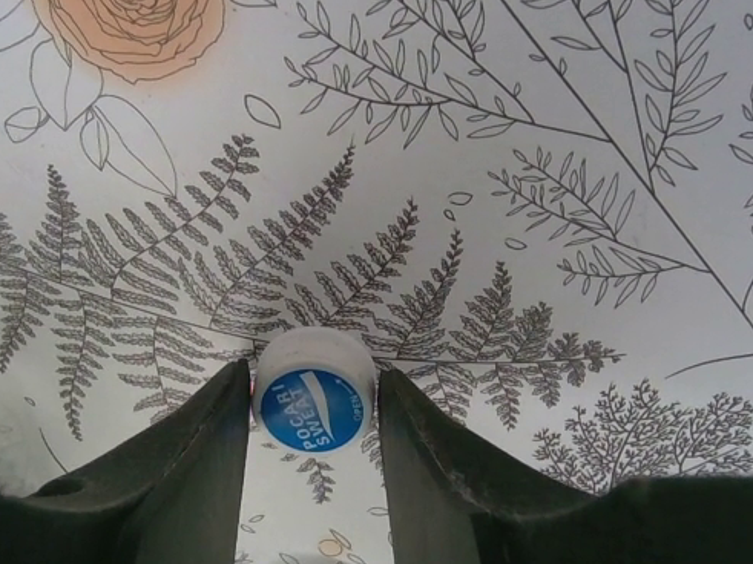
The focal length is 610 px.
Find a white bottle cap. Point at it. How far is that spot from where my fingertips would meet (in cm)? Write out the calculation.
Where the fingertips would meet: at (313, 378), depth ≈ 14.9 cm
White bottle cap: at (315, 373), depth ≈ 13.3 cm
Forward = object depth - fingertip depth = 13.3 - 14.9 = -1.6 cm
Right of the fingertips ≈ 0.1 cm
Down from the fingertips ≈ -0.3 cm
Distance = sqrt(forward^2 + right^2 + down^2) = sqrt((-1.6)^2 + 0.1^2 + (-0.3)^2) = 1.6 cm
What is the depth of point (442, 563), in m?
0.071
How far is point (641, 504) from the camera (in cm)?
3.4
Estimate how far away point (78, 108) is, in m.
0.129
